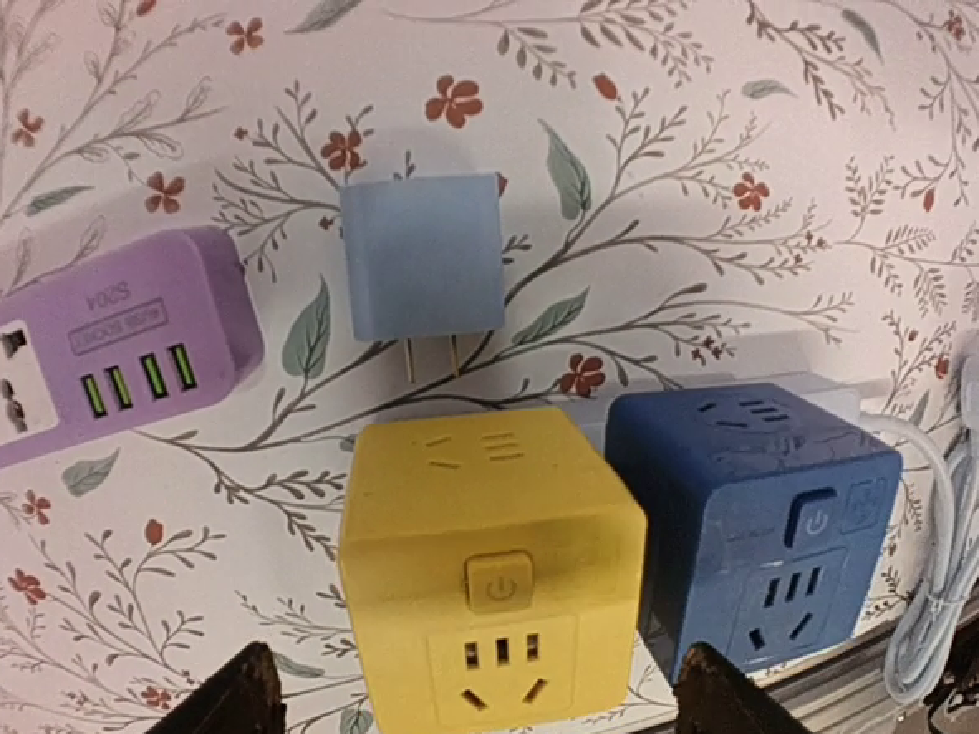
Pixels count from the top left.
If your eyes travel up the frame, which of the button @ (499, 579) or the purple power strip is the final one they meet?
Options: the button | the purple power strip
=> the purple power strip
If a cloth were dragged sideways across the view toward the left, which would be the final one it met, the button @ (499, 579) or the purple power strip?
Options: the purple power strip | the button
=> the purple power strip
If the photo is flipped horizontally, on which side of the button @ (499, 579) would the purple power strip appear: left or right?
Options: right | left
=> right
